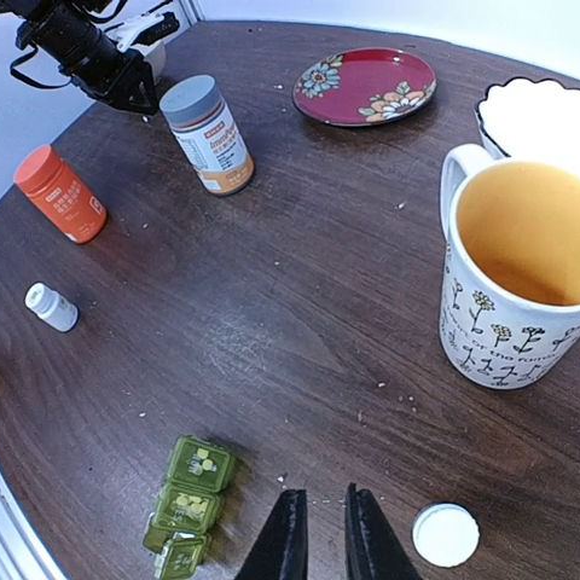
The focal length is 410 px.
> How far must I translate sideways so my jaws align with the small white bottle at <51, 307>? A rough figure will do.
Left by 24 centimeters.
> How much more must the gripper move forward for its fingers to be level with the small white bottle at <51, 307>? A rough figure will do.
22 centimeters.
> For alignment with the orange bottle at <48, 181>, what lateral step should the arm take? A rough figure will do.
Left by 26 centimeters.
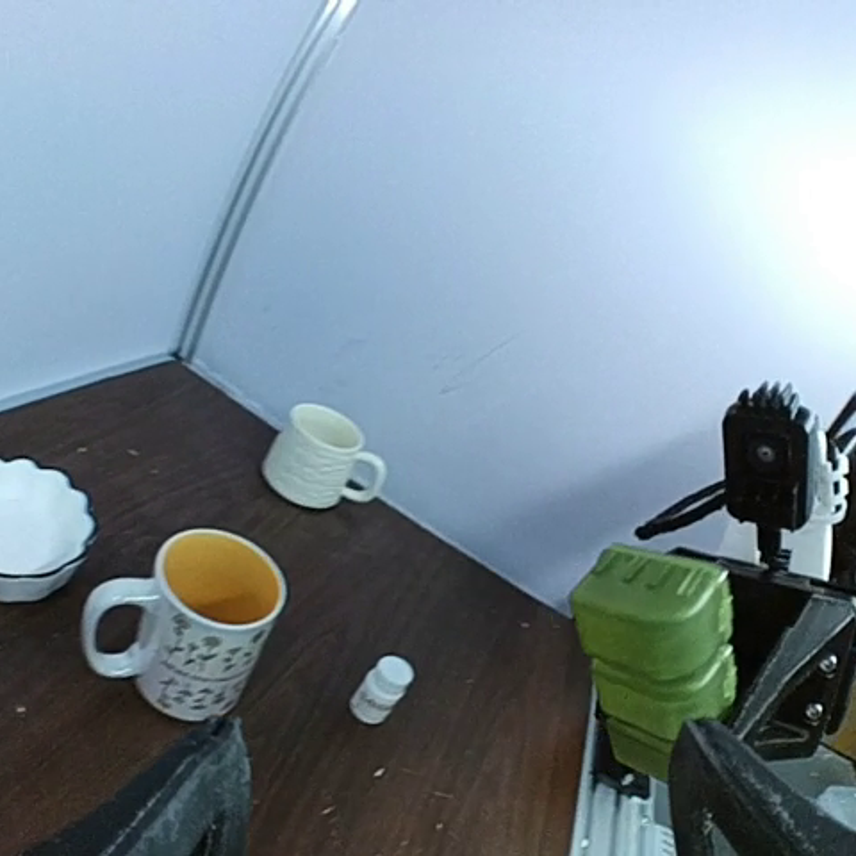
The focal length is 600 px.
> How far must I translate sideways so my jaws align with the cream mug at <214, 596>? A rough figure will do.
Left by 18 centimeters.
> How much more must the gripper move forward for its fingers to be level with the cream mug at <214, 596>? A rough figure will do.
26 centimeters.
